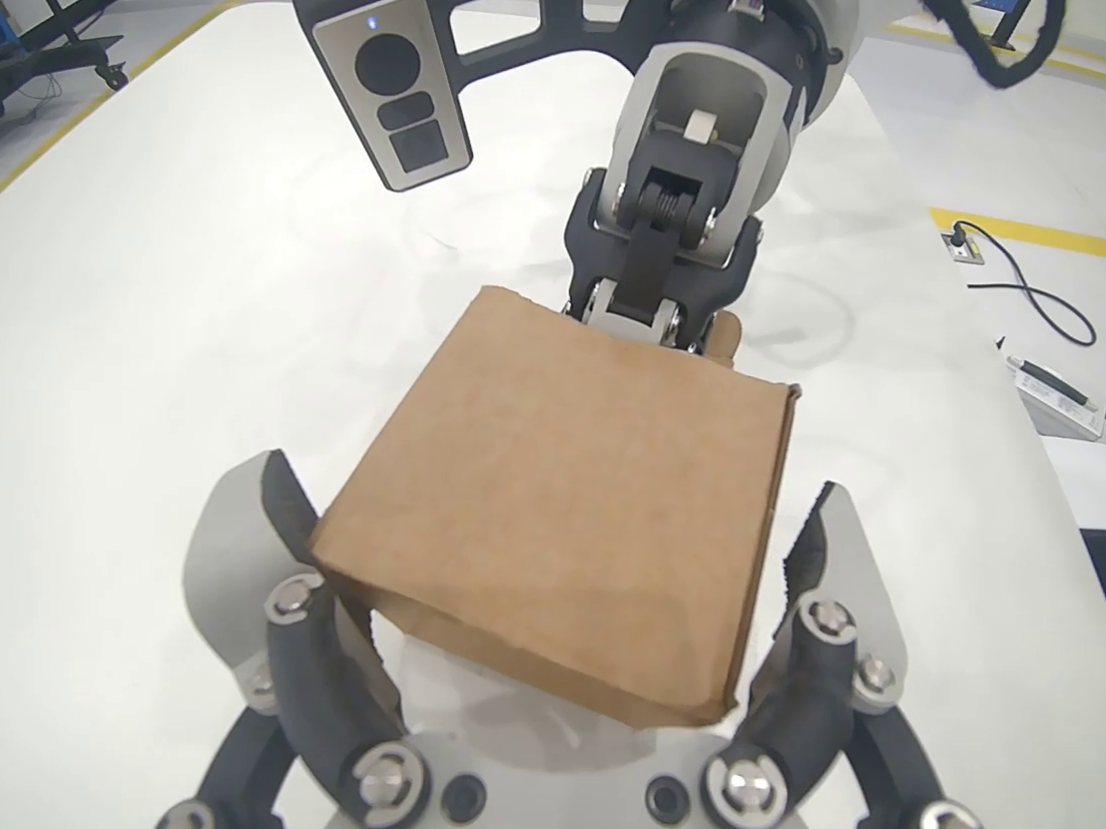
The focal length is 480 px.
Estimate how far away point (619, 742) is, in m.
0.14
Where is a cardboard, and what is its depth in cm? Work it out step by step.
Position in the image: (558, 511)
Edges: (373, 442), (758, 572)
Size in the image = √((758 − 373)² + (572 − 442)²) = 406 px
Actual size ≈ 8.2 cm
Distance = focal length × actual size ÷ size in the image = 480 × 8.2 ÷ 406 = 9.7 cm
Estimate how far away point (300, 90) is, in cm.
33.1
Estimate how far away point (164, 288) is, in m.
0.23
